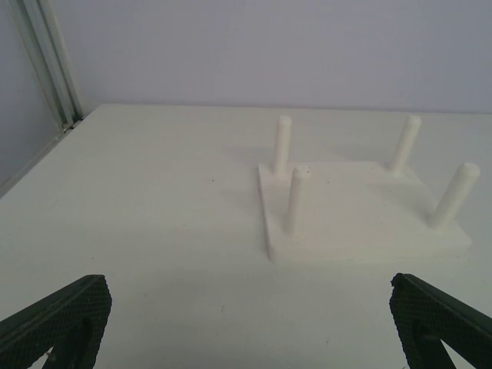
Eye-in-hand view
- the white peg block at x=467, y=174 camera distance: 20.8 centimeters.
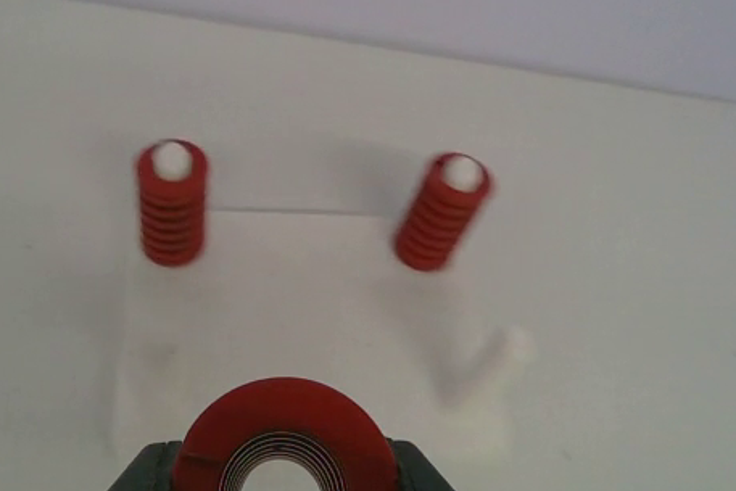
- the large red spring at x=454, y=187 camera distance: 26.4 centimeters.
